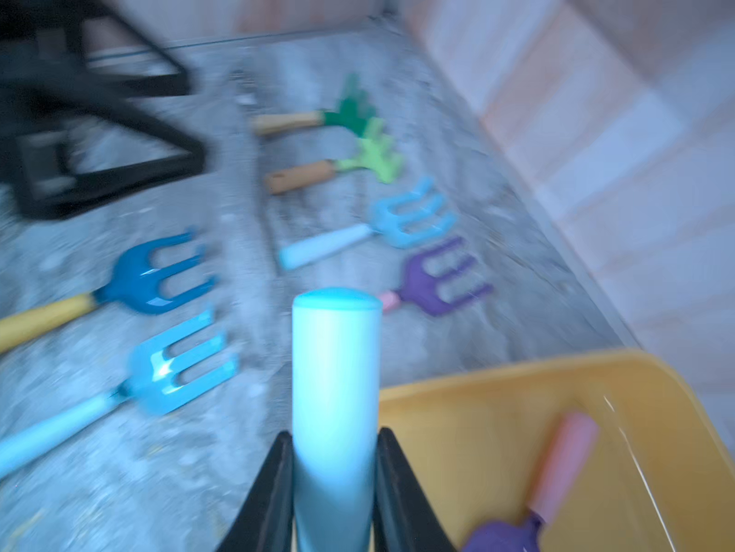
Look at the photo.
[request] From the camera, how far is the hand rake at (335, 363), in m? Digits only.
[reply] 0.072
[request] How distant is the hand rake at (335, 363) from the spot at (298, 480), in m? Digits only.
[reply] 0.028
[request] Is the spot at (230, 511) further back in the scene than the spot at (334, 329)?
[reply] Yep
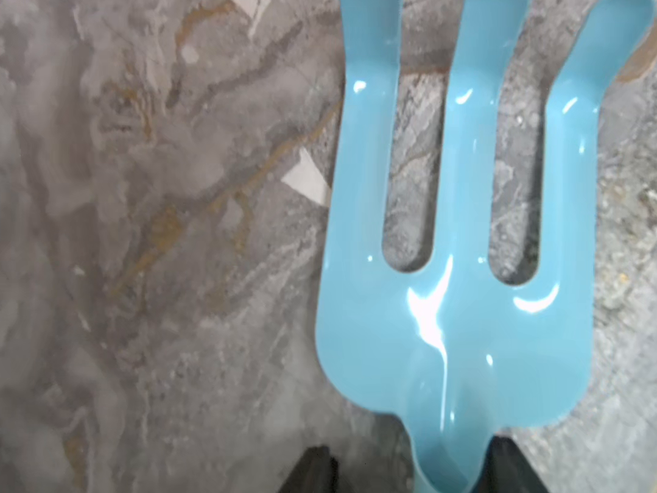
[request] From the camera, how far is the spot at (283, 403), in m? Digits only.
[reply] 0.104
[request] How distant is the spot at (498, 127) from the light blue rake at (453, 331), in m? Digits only.
[reply] 0.050
[request] Is the spot at (369, 112) further back in the scene than the spot at (514, 479)?
[reply] Yep
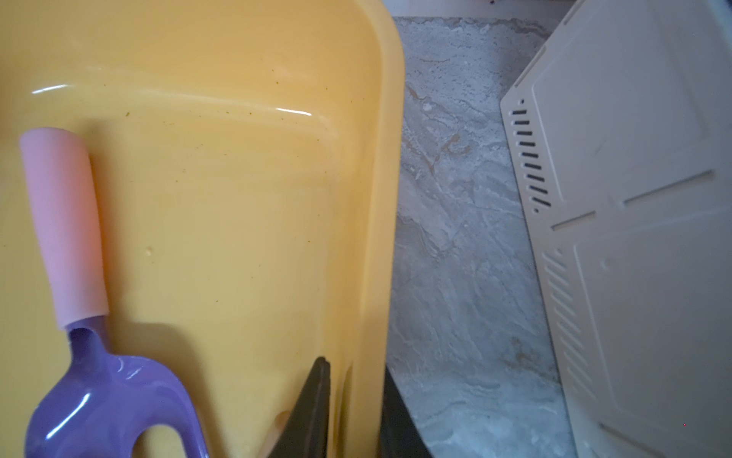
[request] From the camera, how far is the spot at (560, 185), in m? Digits only.
[reply] 0.123
[request] How distant is the glossy yellow plastic storage box at (237, 199) from the spot at (405, 15), in m? Digits only.
[reply] 0.168
[request] Is the spot at (405, 15) further back in the scene than the spot at (461, 289)?
[reply] Yep
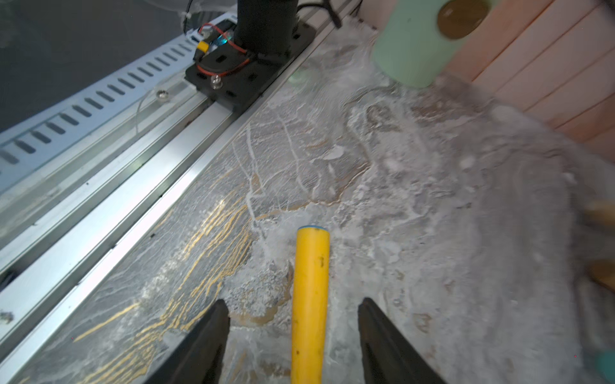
[request] From the camera, how far is the metal rail at (133, 186), in m? Digits only.
[reply] 0.167
[request] How distant is the spot at (534, 67) from the handle at (311, 282), in m? Digits only.
[reply] 0.457
[request] Is the handle at (311, 282) further back in the scene than the spot at (420, 81)?
[reply] Nope
